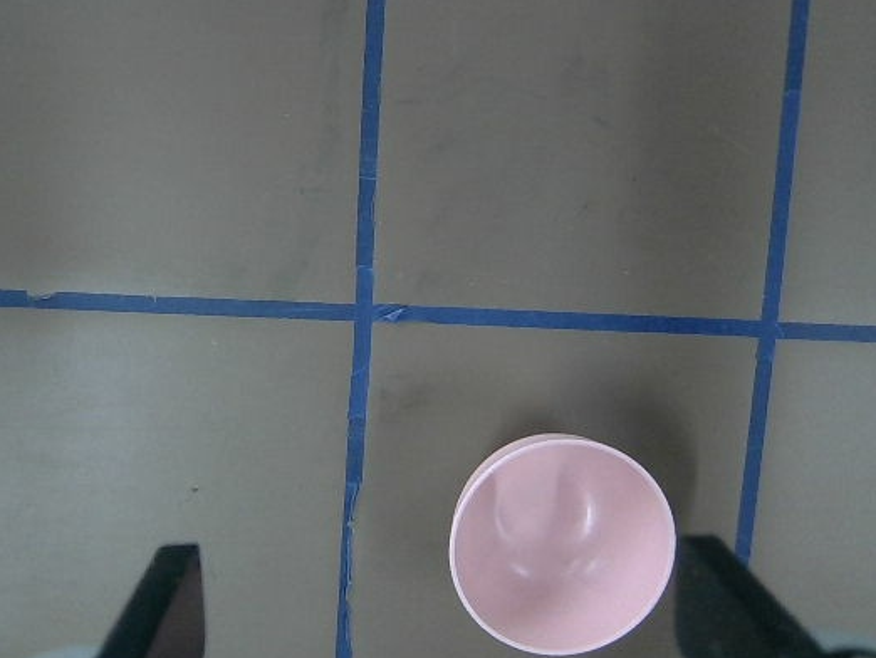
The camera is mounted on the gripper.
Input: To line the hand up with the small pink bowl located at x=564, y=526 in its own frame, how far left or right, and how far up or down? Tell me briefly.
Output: Move 0.097 meters to the right and 0.119 meters down.
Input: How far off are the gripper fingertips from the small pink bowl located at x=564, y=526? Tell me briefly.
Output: 0.328 meters, roughly.
